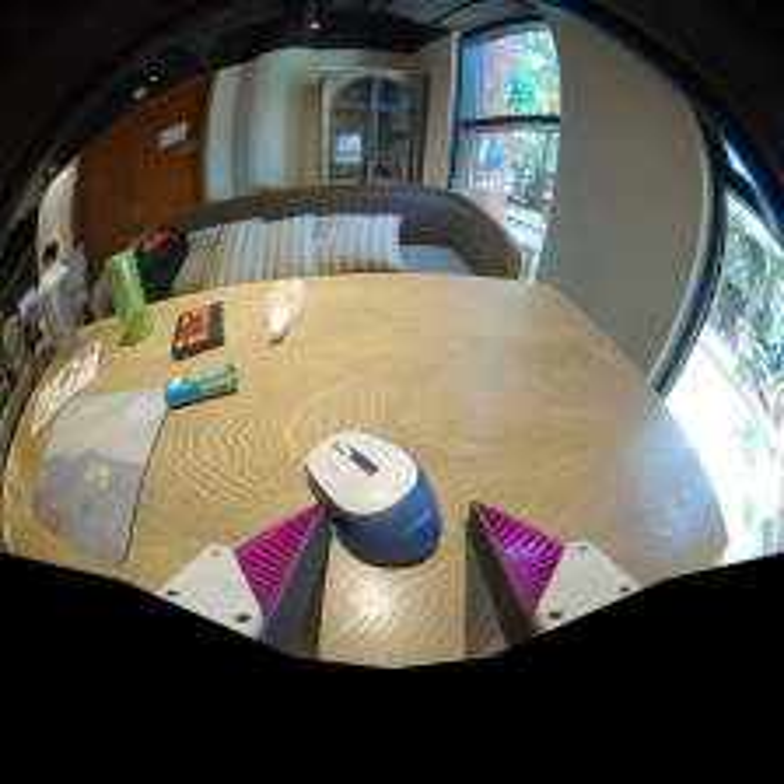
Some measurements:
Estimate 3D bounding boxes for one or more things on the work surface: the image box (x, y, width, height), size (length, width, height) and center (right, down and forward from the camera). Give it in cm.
1. white and blue computer mouse: [304, 430, 137, 137], [10.2, 6.1, 3.9], [-1.3, 6.8, 19.3] cm

